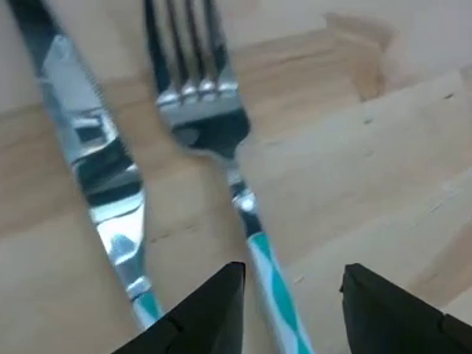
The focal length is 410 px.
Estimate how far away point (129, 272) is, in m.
0.125
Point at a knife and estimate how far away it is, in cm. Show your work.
Location: (98, 158)
Edges: (67, 162), (122, 138)
Span in pixels = sqrt((122 - 67)^2 + (162 - 138)^2) = 60 px
True span ≈ 1.7 cm
Depth = focal length * true span / span in pixels = 410 * 1.7 / 60 = 11.6 cm
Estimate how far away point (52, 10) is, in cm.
12.6
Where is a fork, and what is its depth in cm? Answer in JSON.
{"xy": [199, 104], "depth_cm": 14.0}
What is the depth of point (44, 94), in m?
0.122
